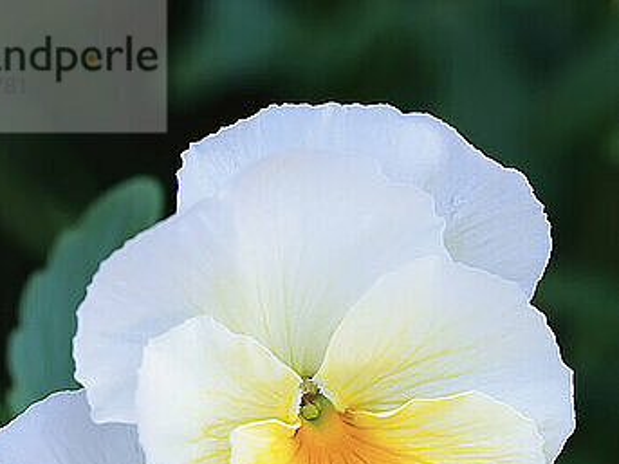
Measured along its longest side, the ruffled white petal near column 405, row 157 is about 4 cm.
